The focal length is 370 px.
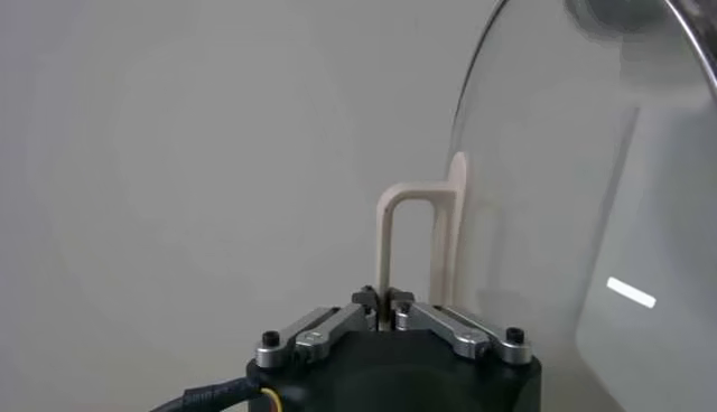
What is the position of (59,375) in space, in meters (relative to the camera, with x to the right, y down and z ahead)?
(-0.573, 0.315, 0.691)

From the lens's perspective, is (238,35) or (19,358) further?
(19,358)

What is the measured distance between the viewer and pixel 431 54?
1.646ft

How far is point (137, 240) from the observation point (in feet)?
1.99

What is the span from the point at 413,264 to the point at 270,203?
247 millimetres

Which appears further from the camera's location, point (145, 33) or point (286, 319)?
point (286, 319)

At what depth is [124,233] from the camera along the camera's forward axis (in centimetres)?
60.4

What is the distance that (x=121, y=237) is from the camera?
0.61m

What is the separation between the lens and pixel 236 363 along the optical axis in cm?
66.5

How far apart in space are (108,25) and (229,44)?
0.570ft

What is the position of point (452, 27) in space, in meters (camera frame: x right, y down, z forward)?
(0.121, -0.244, 0.491)

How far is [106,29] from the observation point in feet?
1.69

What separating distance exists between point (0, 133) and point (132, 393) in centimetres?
50.0

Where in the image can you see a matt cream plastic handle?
(445,249)

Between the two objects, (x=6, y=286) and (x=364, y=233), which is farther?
(x=6, y=286)

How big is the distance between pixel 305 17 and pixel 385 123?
0.18 meters

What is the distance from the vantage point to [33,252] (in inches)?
24.44

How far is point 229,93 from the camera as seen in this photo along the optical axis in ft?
1.75
